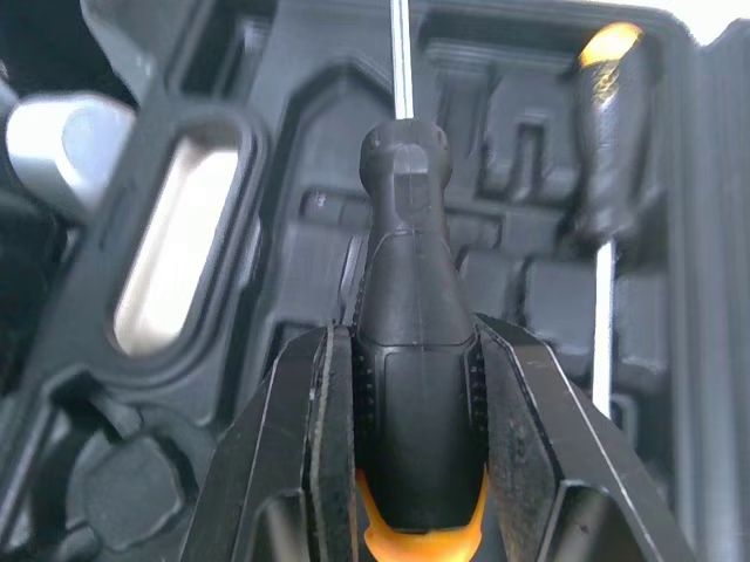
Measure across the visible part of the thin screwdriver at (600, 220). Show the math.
Real size ≈ 1.8 cm
Endpoints: (577, 220), (634, 220)
Size in pixels = 634 - 577 = 57 px
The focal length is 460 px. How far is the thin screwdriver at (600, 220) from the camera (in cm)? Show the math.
Distance = focal length · real size / size in pixels = 460 · 1.8 / 57 = 14.5 cm
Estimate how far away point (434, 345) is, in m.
0.078
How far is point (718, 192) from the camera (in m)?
0.143
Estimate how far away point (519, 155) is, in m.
0.162
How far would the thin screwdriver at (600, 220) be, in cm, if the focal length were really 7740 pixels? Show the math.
Distance = focal length · real size / size in pixels = 7740 · 1.8 / 57 = 244.4 cm
